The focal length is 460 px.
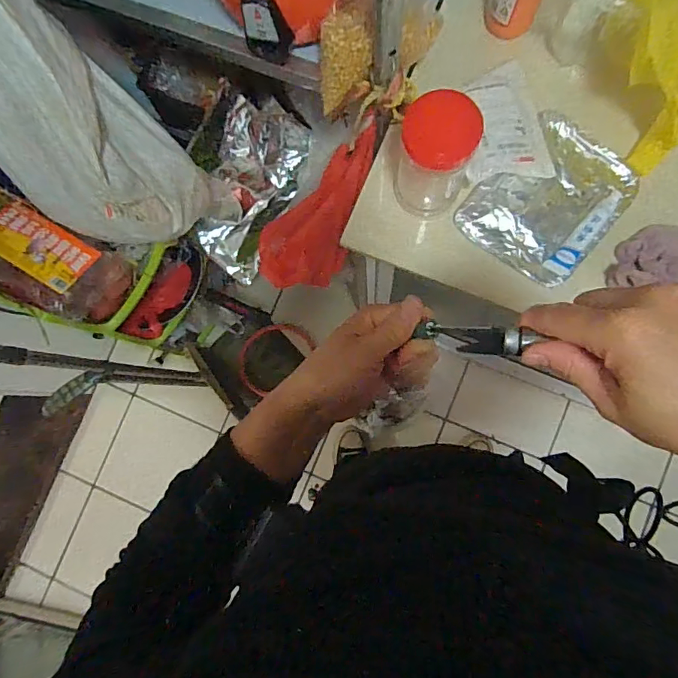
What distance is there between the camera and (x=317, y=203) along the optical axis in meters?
0.806

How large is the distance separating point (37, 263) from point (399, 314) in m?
0.711

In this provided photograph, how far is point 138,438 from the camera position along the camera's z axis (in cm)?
145.2

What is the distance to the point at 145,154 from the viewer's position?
732 millimetres

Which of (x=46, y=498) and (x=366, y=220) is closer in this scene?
(x=366, y=220)

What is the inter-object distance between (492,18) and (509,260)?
1.124 feet

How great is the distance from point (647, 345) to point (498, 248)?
44.2cm

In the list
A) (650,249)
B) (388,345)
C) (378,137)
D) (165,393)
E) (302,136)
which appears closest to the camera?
(388,345)

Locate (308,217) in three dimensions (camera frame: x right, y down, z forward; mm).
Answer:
(-55, -214, 823)

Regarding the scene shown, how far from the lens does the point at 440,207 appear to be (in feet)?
2.156

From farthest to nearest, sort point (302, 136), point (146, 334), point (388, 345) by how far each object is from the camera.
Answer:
point (146, 334), point (302, 136), point (388, 345)

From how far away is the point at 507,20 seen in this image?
0.654m

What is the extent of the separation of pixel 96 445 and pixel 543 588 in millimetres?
1360

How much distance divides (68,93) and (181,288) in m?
0.560

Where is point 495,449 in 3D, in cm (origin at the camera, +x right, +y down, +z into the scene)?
(44.4, 31.5, 130.7)

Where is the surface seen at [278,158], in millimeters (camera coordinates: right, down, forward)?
(-128, -378, 979)

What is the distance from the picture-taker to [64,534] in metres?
1.362

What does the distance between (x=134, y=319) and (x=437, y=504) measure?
0.857 m

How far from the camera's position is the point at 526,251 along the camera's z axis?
63.6 cm

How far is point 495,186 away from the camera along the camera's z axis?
64.8 cm

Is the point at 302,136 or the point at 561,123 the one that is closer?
the point at 561,123

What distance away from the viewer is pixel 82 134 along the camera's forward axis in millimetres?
631

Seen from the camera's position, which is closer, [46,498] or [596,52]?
[596,52]
